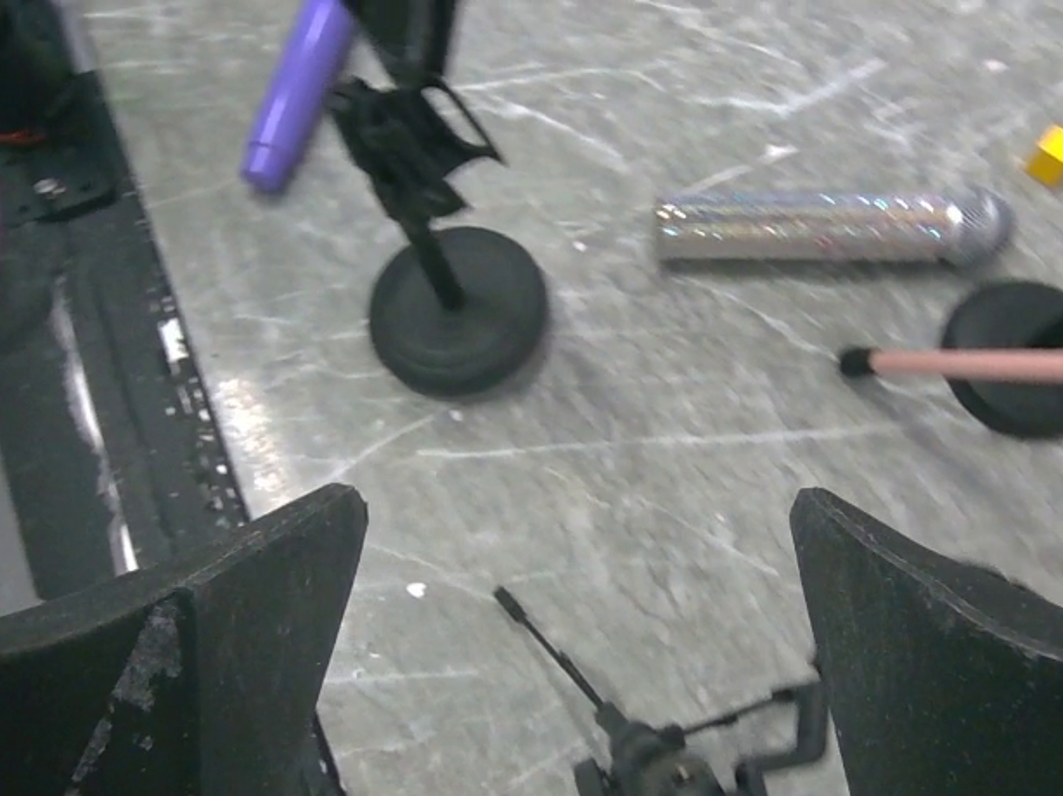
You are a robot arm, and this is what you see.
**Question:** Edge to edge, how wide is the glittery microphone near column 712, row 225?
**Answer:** 4.2cm

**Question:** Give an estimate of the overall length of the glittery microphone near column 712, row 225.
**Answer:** 22.5cm

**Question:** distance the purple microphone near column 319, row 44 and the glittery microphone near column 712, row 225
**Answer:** 30.5cm

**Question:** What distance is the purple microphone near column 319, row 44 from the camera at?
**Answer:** 52.2cm

